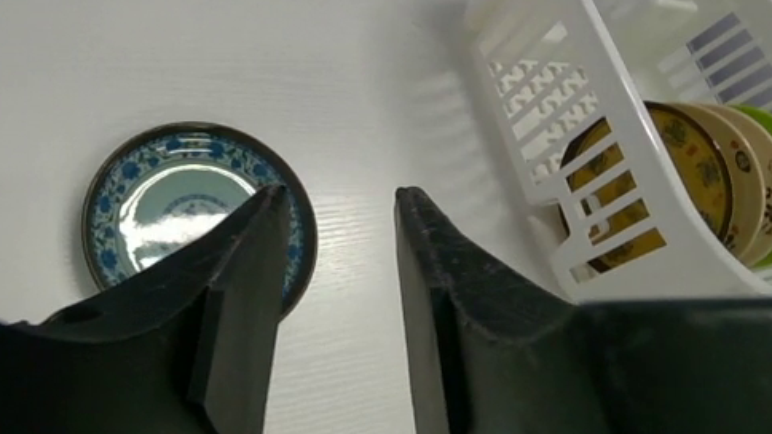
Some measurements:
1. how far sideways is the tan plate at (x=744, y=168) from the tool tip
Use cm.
About 29.7 cm right, I think.
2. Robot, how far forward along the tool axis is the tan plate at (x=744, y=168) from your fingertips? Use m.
0.192 m or so.
